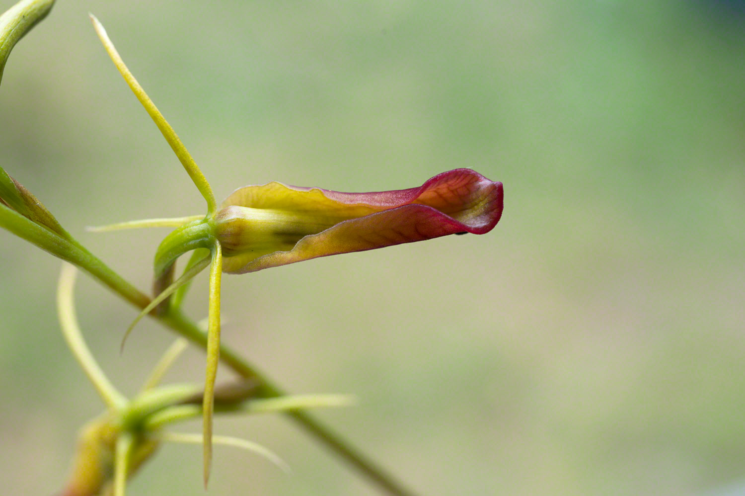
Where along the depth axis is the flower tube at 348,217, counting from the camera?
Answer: 88 millimetres
